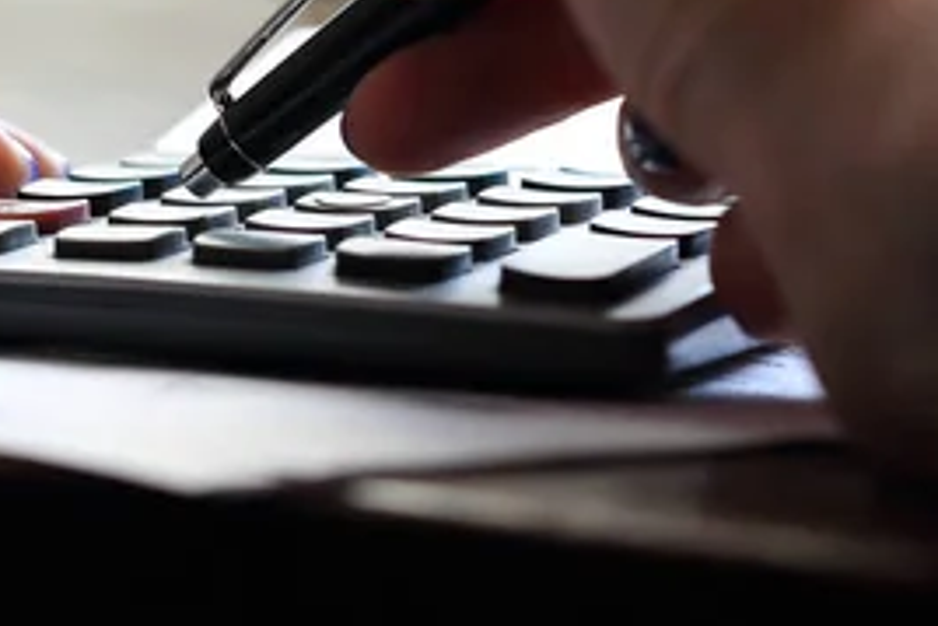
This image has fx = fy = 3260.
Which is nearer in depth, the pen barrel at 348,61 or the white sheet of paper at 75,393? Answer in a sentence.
Weighing the pen barrel at 348,61 against the white sheet of paper at 75,393 for camera distance, the nearer is the white sheet of paper.
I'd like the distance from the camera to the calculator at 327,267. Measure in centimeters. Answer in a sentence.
The calculator at 327,267 has a depth from the camera of 43.7 centimeters.
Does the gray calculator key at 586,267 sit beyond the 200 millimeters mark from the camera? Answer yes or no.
Yes
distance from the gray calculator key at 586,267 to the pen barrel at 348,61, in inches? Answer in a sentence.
In the real scene, the gray calculator key at 586,267 and the pen barrel at 348,61 are separated by 2.2 inches, point to point.
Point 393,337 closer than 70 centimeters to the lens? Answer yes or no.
Yes
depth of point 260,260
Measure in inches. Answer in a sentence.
Point 260,260 sits 17.1 inches from the camera.
